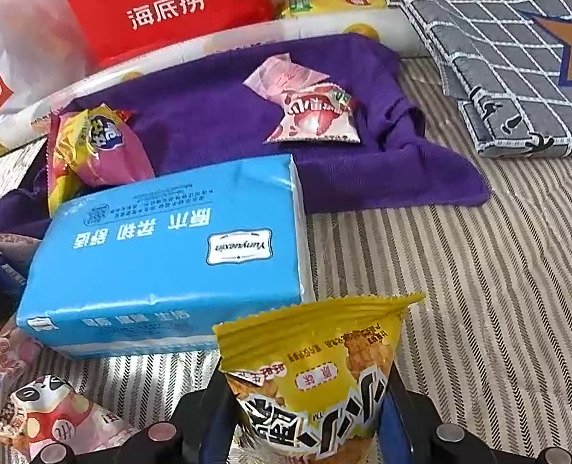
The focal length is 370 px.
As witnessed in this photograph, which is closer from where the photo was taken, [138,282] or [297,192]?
[138,282]

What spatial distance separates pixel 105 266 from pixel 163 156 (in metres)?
0.163

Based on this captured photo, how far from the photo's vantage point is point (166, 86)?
358mm

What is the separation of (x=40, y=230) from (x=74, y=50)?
321 millimetres

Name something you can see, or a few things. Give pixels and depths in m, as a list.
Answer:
- folded grey checked cloth [528,58]: 0.267 m
- striped mattress [569,316]: 0.159 m
- blue tissue pack [178,256]: 0.154 m
- yellow snack bag [320,404]: 0.075 m

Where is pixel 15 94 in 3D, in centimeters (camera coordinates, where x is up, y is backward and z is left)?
(19.1, -37.0, 35.6)

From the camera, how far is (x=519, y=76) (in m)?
0.248

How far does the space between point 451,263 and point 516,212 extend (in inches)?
2.60

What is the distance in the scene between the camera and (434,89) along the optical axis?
0.311 metres

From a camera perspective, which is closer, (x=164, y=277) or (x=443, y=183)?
(x=164, y=277)

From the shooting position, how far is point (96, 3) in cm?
33.6

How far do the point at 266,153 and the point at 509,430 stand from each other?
0.771 ft

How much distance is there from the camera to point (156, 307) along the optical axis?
5.71 inches

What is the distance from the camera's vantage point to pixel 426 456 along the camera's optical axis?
6.2cm

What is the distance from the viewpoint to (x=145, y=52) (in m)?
0.397

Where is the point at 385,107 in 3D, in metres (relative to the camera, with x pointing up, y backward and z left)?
(0.084, -0.232, -0.065)

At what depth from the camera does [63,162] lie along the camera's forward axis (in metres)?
0.251
